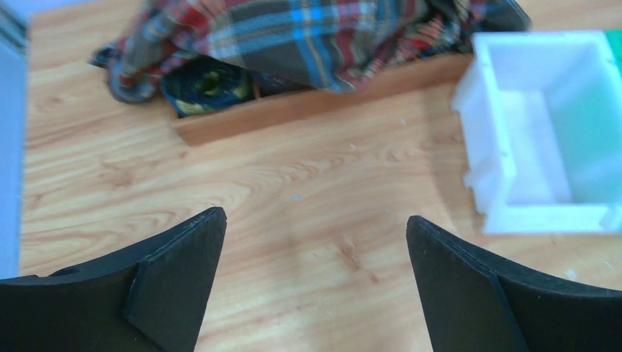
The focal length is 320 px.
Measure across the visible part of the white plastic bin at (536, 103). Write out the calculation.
Physical span ≈ 18.6 cm
Edge pixels: (536, 32), (539, 232)
Apparent span = √((539 - 536)² + (232 - 32)²) = 200 px
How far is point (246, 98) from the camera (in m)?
0.317
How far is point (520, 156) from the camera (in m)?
0.336
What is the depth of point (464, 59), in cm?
33.3
